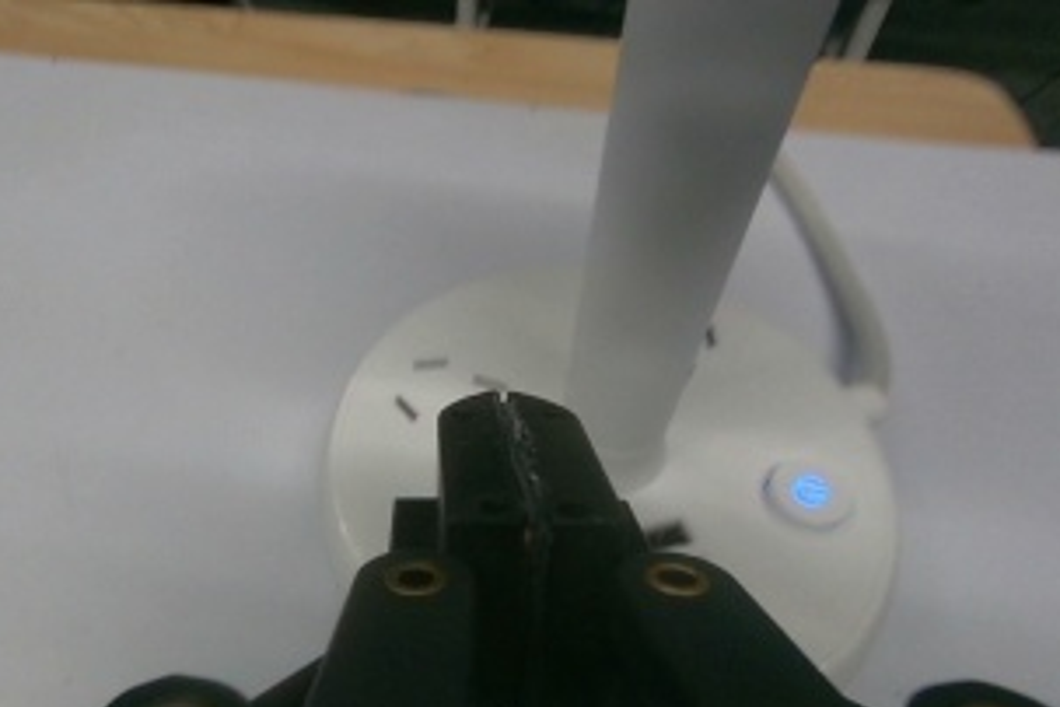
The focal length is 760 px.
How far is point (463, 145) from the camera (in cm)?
27.9
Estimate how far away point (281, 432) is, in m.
0.199
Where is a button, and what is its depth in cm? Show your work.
Location: (809, 498)
Opposite edges: (767, 479), (848, 511)
Span in the image = √((848 − 767)² + (511 − 479)²) = 87 px
Physical span ≈ 1.6 cm
Depth = focal length × physical span / span in the image = 760 × 1.6 / 87 = 14.0 cm
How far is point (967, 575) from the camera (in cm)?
17.5
